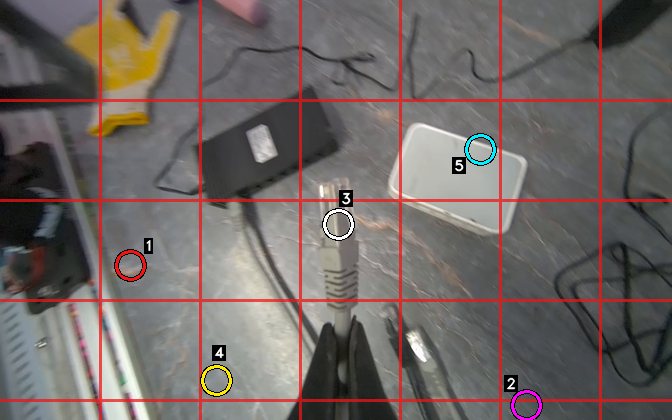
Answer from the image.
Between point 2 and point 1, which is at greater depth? Point 1
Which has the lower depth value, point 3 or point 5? Point 3
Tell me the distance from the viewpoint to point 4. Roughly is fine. 22 centimetres
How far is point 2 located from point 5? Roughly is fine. 20 centimetres
